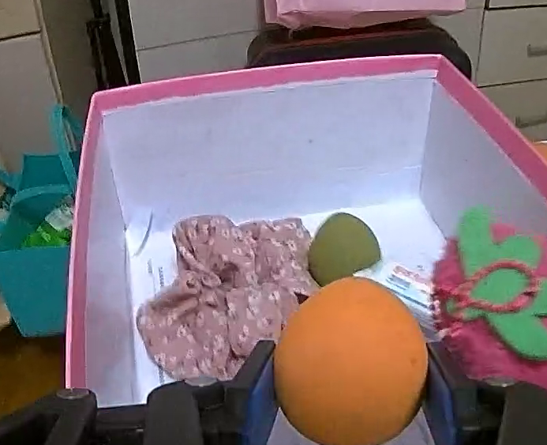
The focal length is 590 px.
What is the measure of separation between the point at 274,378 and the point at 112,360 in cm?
11.4

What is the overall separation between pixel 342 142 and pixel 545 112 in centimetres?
114.7

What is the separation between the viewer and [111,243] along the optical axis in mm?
294

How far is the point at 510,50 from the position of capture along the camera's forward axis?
45.84 inches

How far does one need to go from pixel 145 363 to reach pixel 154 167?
114 millimetres

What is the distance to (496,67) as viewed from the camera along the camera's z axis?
1.188 m

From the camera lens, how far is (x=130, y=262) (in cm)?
35.1

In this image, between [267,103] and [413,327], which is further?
[267,103]

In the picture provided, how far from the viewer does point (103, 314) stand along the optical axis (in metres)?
0.235

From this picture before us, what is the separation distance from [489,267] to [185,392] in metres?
0.091

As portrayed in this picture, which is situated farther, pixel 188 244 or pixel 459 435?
pixel 188 244

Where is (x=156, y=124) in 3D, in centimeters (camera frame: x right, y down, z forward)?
(-6.6, -5.4, 32.4)

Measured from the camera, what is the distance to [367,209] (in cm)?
38.8

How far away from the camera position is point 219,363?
0.277 metres

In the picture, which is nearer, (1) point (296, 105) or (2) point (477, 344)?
(2) point (477, 344)

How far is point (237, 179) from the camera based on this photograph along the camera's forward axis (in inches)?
14.10

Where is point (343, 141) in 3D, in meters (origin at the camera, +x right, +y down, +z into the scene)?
(0.042, -0.050, 0.354)

